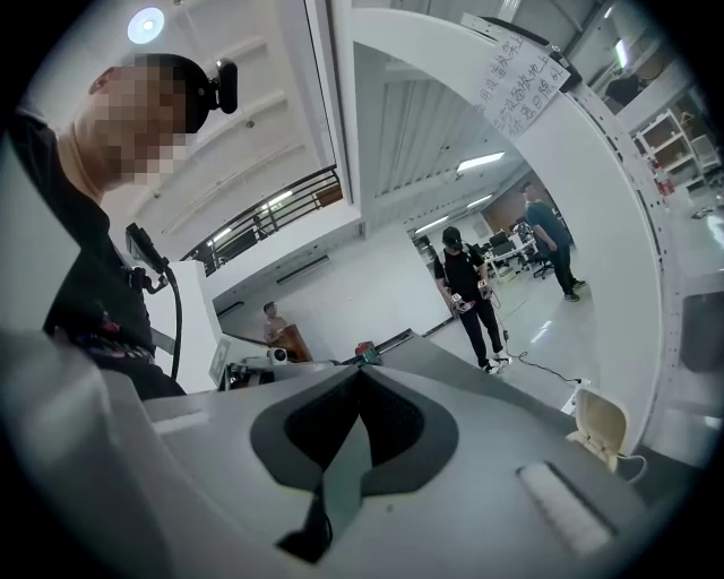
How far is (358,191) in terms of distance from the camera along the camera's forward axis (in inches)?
89.36

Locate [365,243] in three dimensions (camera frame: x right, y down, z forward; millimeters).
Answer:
(73, -907, 3906)

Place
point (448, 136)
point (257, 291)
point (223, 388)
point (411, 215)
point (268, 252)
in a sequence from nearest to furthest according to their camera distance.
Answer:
point (223, 388) < point (448, 136) < point (268, 252) < point (257, 291) < point (411, 215)

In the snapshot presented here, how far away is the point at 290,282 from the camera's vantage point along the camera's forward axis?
12.063ft

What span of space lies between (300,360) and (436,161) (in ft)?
13.096

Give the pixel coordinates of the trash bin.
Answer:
[598,429]

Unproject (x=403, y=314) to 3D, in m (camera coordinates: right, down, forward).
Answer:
(0.900, 0.716, 3.713)

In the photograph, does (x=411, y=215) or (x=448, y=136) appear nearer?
(x=448, y=136)

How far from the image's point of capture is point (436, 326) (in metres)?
3.712

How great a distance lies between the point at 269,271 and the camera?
3.238 meters

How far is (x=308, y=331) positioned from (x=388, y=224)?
311.4 centimetres

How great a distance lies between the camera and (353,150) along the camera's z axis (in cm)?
154.4

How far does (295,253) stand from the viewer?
2871mm

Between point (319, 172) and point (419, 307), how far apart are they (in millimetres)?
3539

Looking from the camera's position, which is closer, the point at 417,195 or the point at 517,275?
the point at 417,195

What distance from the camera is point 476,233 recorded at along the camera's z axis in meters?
5.336

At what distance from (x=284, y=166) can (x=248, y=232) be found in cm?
254.1

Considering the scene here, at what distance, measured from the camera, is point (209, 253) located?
2864 millimetres
